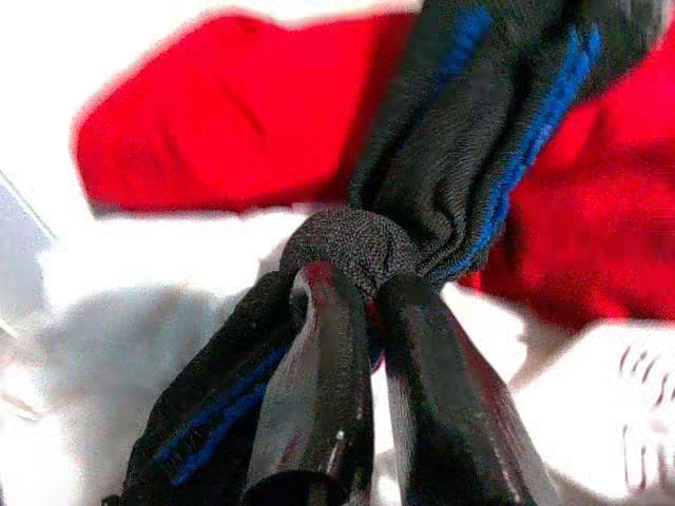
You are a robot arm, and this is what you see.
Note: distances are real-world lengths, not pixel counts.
How far is the spot at 593,374 to the spot at 192,232? Roughly is fine. Tell me briefly.
Around 5 inches.
In this photo, does the spot at 192,232 lie less than 10 inches from the point the shot was taken from? (yes/no)
Yes.
I'm checking: the spot at 394,143 further than 11 inches from the camera? (yes/no)
No.
Range to the spot at 593,374? Roughly is fine. Tell me briefly.
It's about 5 inches away.
Say the depth of the spot at 257,113. Roughly is fine. Tell me briefly.
Around 5 inches.
How far away from the viewer does the spot at 166,432 sit? Roughly is fine. Tell me briefly.
Estimated at 4 inches.
